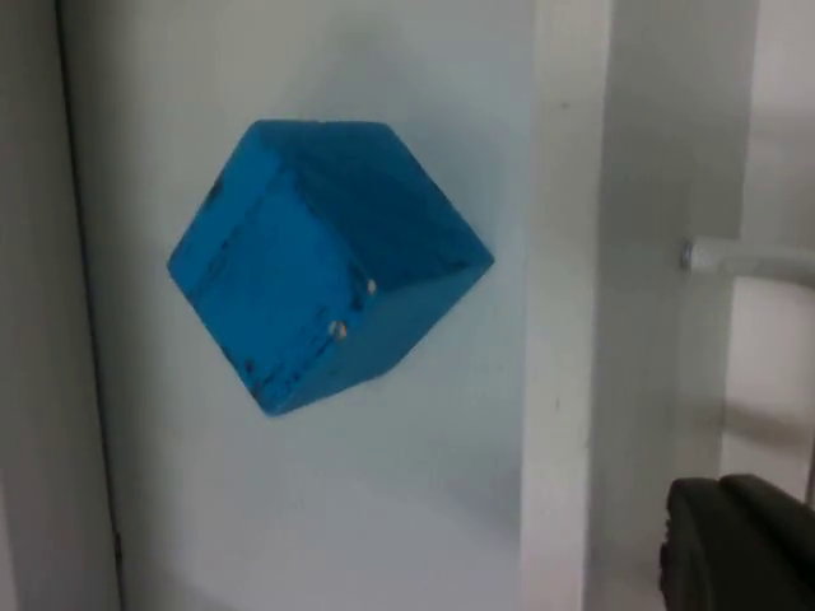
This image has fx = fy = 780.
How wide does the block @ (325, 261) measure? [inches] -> Probably around 2.8 inches.
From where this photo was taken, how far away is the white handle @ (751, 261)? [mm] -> It's roughly 158 millimetres from the lens.
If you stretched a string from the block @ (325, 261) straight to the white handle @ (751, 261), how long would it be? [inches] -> Just about 3.5 inches.
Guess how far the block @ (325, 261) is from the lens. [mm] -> 171 millimetres from the camera.
